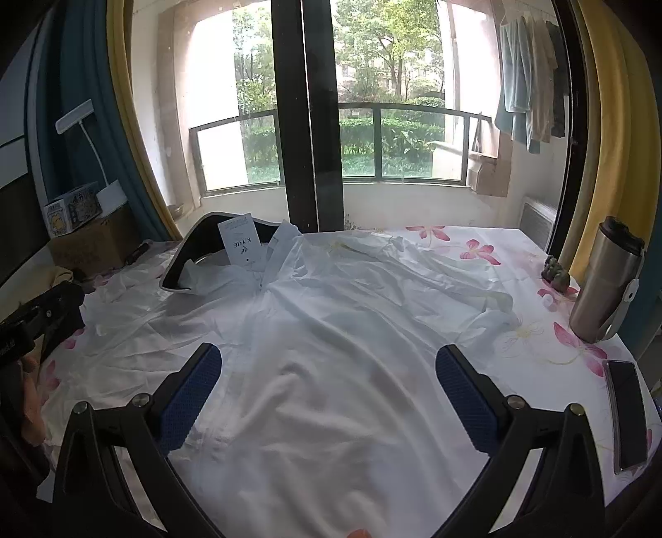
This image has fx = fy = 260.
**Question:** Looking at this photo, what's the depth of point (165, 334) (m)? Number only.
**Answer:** 0.307

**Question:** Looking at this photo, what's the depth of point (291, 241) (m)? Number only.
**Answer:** 0.451

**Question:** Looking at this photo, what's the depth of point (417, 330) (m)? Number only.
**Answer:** 0.283

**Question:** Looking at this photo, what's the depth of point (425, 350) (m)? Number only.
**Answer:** 0.258

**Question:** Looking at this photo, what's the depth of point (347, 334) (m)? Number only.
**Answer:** 0.294

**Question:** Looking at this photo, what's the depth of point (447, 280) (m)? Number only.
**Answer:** 0.364

